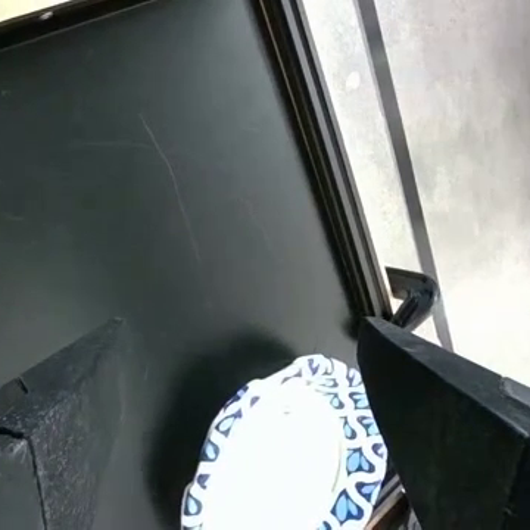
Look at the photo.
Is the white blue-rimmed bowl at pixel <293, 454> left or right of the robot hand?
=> Right, no doubt.
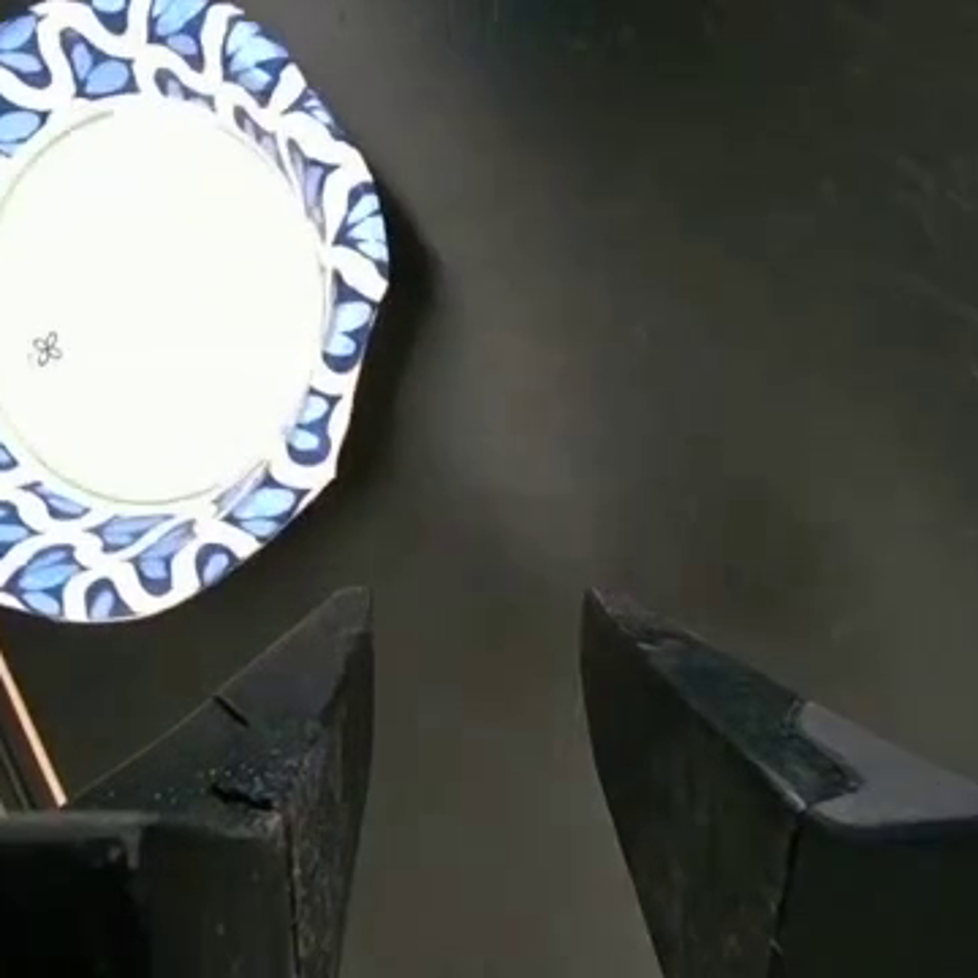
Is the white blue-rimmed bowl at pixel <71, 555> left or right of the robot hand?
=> Left, no doubt.
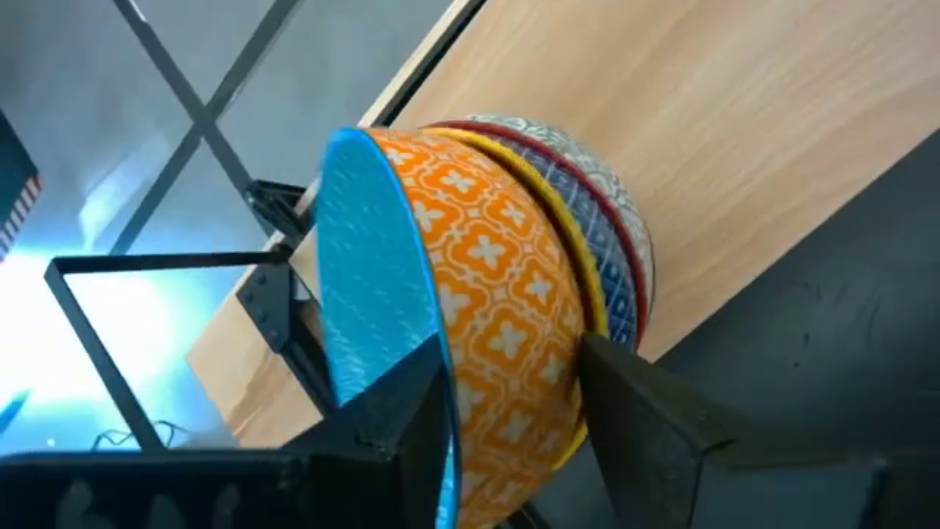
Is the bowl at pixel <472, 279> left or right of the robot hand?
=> Left, no doubt.
